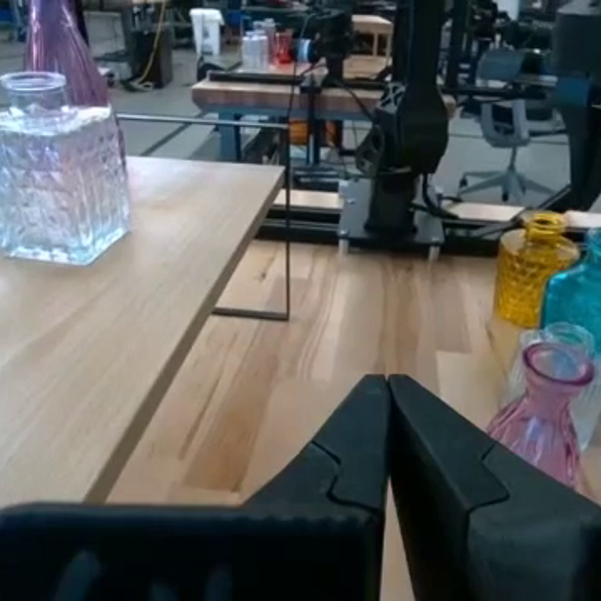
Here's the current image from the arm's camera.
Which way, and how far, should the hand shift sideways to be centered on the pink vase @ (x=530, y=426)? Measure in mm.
94 mm right
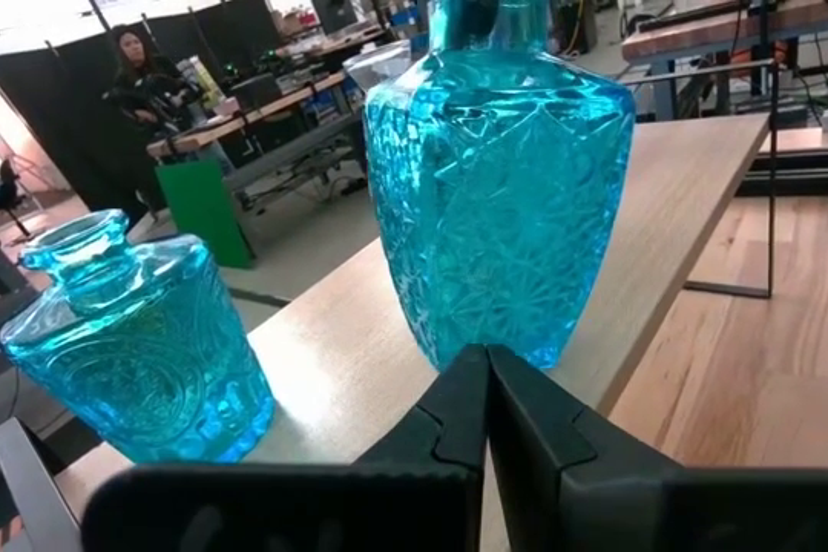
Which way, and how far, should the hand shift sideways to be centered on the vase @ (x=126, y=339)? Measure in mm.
109 mm left
